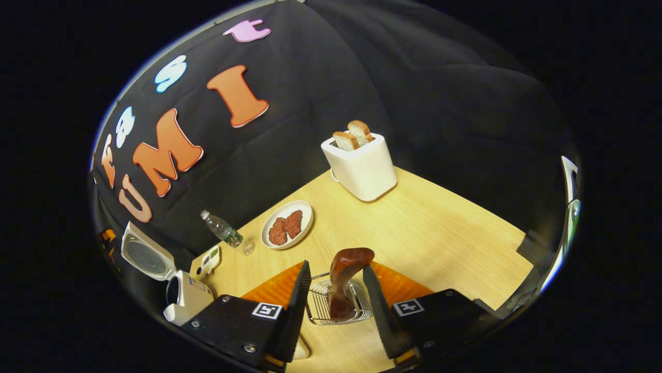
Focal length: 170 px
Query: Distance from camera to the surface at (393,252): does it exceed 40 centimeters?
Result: No
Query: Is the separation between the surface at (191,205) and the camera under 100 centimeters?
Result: Yes
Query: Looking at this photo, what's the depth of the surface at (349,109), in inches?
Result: 24.6 inches
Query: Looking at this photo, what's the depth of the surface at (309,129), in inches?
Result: 24.1 inches
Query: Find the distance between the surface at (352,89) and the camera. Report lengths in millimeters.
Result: 583 millimeters
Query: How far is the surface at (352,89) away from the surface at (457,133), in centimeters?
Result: 46.6 centimeters
